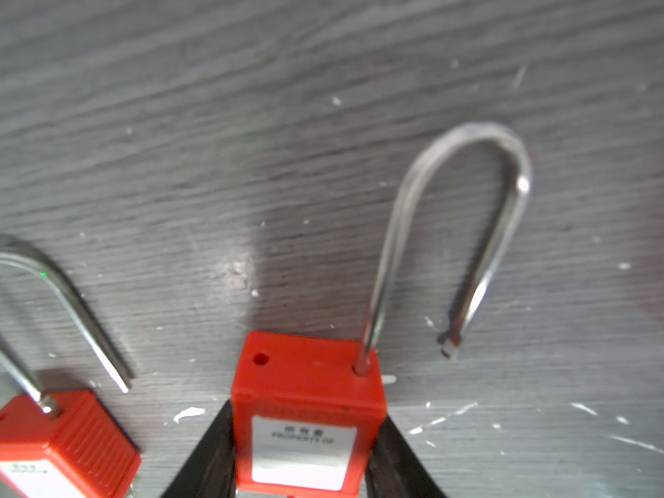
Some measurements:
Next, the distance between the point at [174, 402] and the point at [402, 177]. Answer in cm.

11 cm or so.

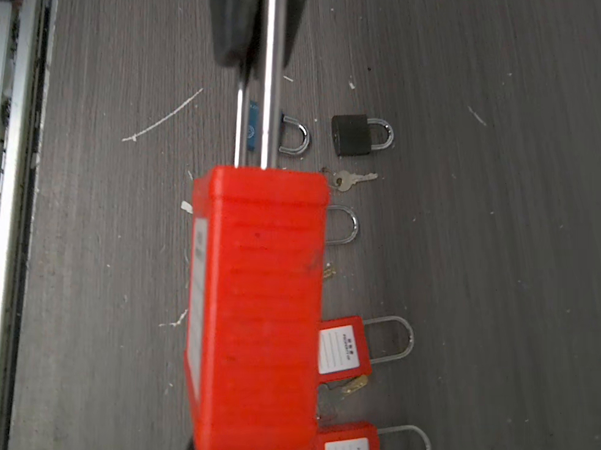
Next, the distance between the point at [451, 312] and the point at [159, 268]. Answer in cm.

23 cm or so.

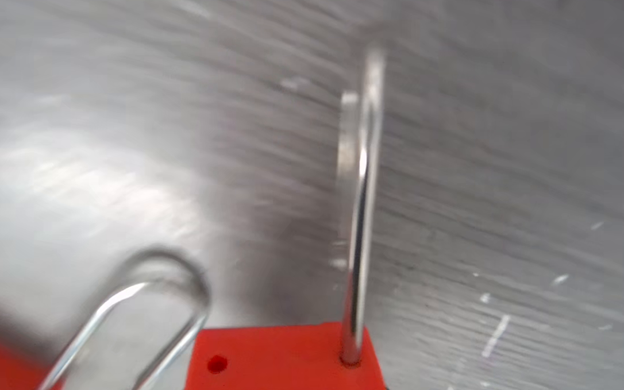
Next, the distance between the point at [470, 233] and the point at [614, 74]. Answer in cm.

5 cm or so.

